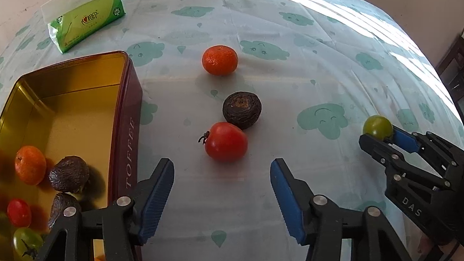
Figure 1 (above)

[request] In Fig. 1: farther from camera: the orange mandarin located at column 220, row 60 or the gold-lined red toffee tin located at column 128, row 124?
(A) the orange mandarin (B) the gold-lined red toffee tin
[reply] (A)
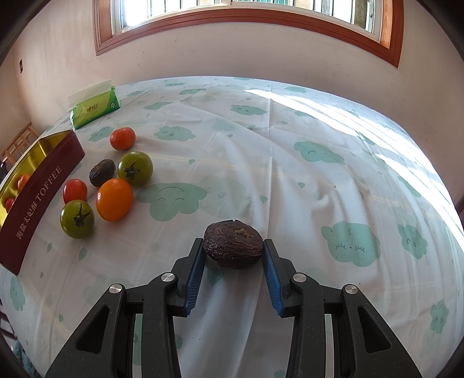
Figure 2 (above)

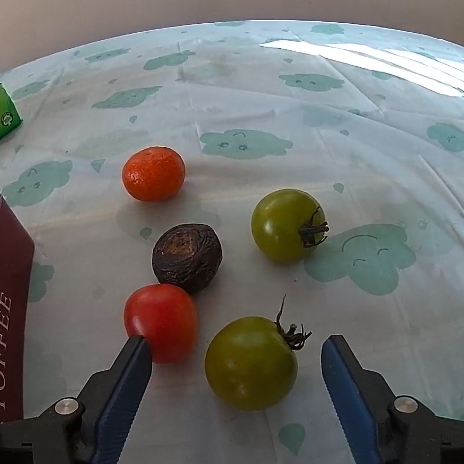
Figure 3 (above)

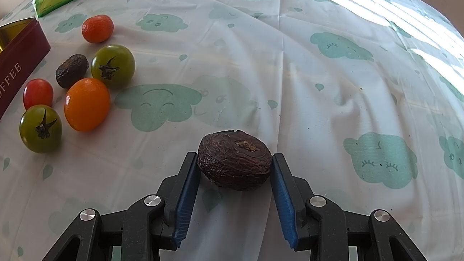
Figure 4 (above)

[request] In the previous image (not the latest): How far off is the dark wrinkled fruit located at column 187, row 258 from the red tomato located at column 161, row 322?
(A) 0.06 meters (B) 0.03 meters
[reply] (B)
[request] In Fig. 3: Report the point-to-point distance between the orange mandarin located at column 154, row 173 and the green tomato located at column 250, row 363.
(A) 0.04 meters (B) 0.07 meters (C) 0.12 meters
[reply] (C)
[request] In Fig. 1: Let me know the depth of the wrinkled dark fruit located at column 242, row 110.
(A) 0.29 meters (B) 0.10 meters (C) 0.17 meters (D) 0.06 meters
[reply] (C)
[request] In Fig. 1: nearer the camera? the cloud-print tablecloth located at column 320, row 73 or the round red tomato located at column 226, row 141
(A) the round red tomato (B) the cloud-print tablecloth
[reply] (A)
